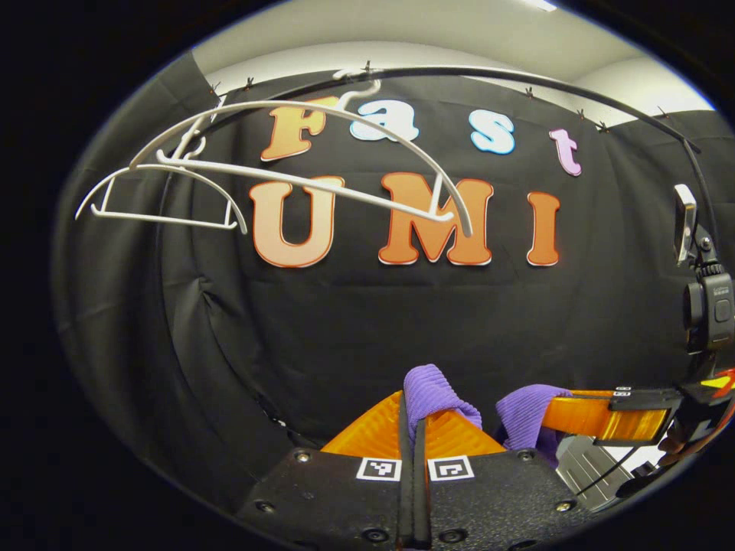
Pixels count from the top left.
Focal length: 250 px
At what distance from the camera does point [435, 257] appear?
Answer:
67.7 cm
Which has the larger depth value, point [454, 287] or point [307, 416]?
Answer:
Point [307, 416]
Estimate, in the real 3D scene, the distance from point [578, 138] to point [454, 287].
Answer:
83.8 cm
What distance is point [500, 121] from the camera at?
Answer:
63.0 cm
Tell me the distance between the camera and point [235, 335].
Answer:
76.5 cm
Depth reading at point [578, 138]?
Answer:
51.6 cm
What distance separates point [554, 252] from the camera?
Answer:
61.3 cm
